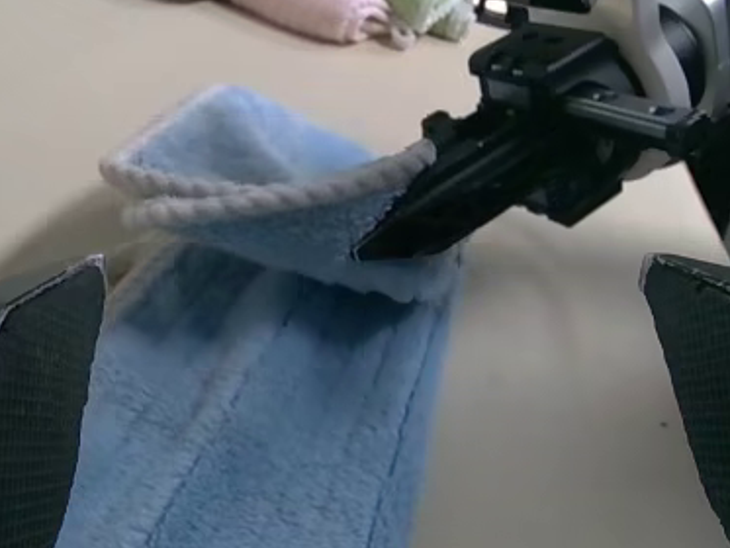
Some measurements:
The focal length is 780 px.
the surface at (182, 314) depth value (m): 0.234
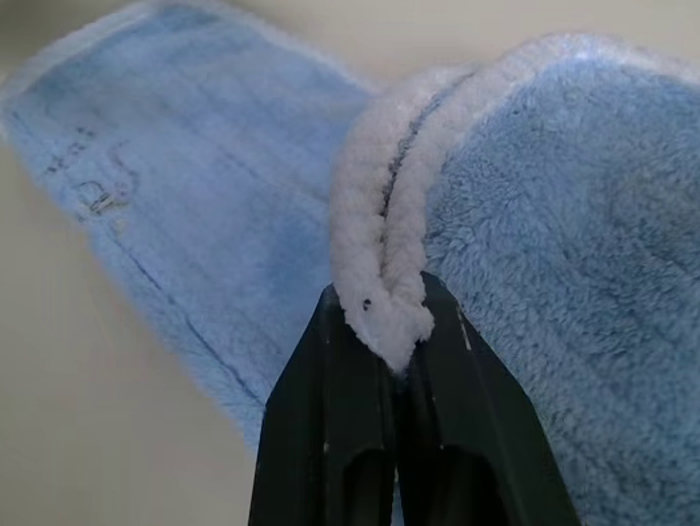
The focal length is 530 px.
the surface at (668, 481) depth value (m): 0.084
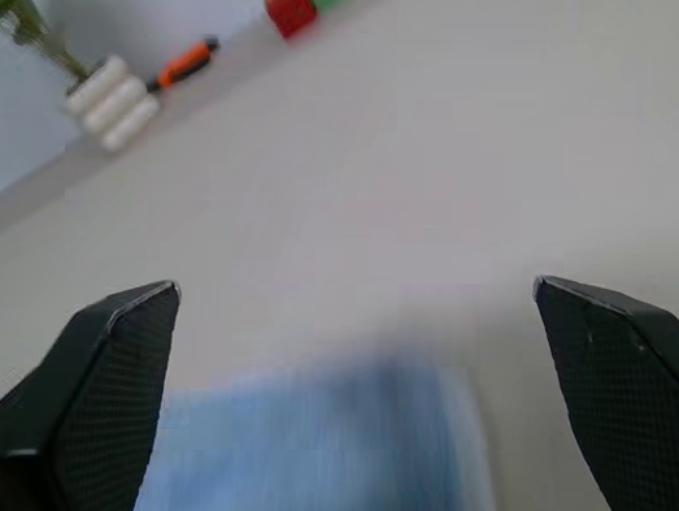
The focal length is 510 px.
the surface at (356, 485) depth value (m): 0.153
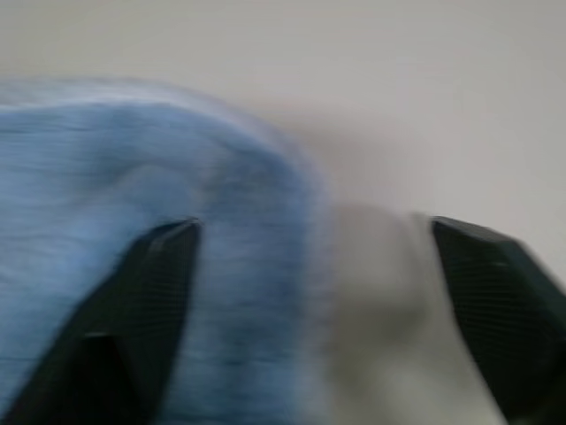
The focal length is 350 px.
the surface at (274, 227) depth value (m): 0.096
